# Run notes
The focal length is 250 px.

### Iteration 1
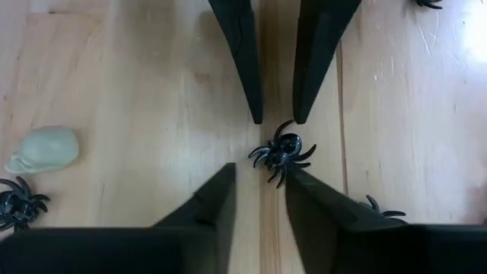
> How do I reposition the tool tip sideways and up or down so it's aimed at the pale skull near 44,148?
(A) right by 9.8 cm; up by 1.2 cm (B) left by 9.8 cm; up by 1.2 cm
B
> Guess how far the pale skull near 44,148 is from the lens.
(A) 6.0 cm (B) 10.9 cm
B

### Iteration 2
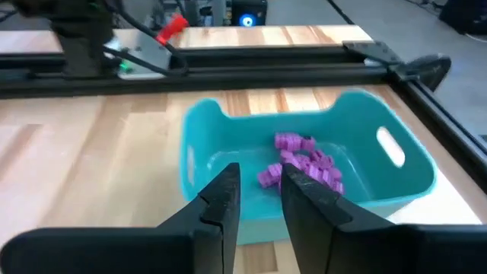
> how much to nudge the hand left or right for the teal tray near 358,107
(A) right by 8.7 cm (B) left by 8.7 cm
A
